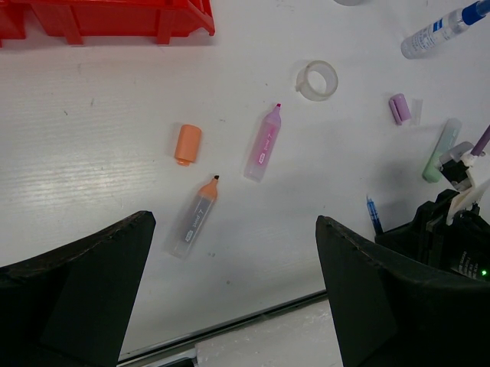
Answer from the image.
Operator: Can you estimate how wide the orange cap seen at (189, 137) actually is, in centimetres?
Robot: 2.4 cm
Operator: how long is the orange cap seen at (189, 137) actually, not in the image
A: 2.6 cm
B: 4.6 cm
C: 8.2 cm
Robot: B: 4.6 cm
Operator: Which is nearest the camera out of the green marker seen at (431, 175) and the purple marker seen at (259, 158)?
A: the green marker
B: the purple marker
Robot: B: the purple marker
